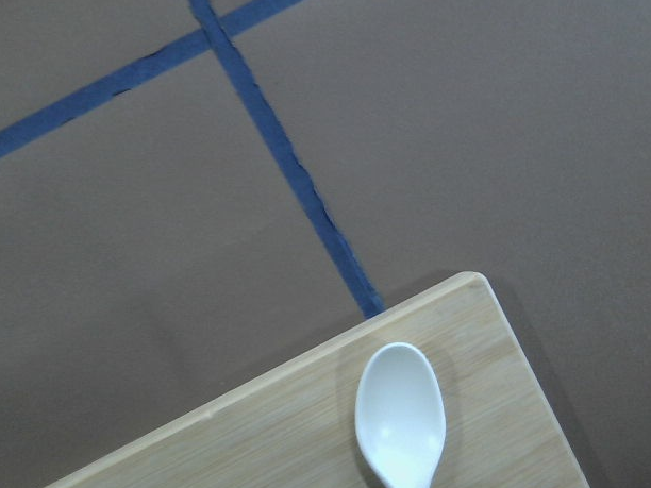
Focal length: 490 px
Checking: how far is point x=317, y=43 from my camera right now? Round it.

approx. 21 centimetres

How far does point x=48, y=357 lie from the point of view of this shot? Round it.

approx. 20 centimetres

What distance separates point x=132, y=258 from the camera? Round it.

approx. 20 centimetres

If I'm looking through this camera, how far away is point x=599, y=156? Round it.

approx. 22 centimetres

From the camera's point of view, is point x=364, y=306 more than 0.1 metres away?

yes

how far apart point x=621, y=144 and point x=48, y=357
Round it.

approx. 26 centimetres

